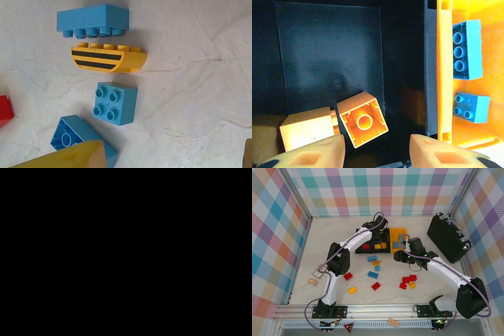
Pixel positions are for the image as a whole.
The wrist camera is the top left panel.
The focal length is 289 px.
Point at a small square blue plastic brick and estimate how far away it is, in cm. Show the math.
Position in the image: (115, 103)
Endpoints: (95, 101), (135, 107)
Size in pixels = √((135 - 95)² + (107 - 101)²) = 40 px
True size ≈ 3.5 cm
Depth = focal length × true size / size in pixels = 289 × 3.5 / 40 = 25.3 cm
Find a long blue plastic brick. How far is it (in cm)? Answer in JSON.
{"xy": [91, 21], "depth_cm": 25.0}
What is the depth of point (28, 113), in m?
0.34
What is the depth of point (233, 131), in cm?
21.1
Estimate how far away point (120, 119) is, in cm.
24.2
